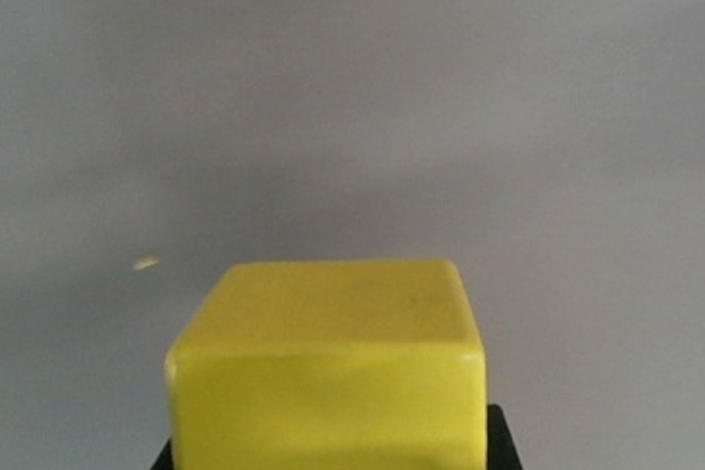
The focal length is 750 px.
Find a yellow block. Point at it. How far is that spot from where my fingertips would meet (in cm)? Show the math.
Where the fingertips would meet: at (344, 440), depth: about 16.4 cm
Yellow block: at (326, 386), depth: about 11.4 cm
Forward = object depth - fingertip depth = 11.4 - 16.4 = -5.0 cm
Right of the fingertips: about 0.1 cm
Down from the fingertips: about -2.7 cm
Straight-line distance = sqrt(forward^2 + right^2 + down^2) = sqrt((-5.0)^2 + 0.1^2 + (-2.7)^2) = 5.7 cm
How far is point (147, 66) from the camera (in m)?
0.24
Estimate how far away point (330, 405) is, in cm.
11.4
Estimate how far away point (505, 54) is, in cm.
24.2
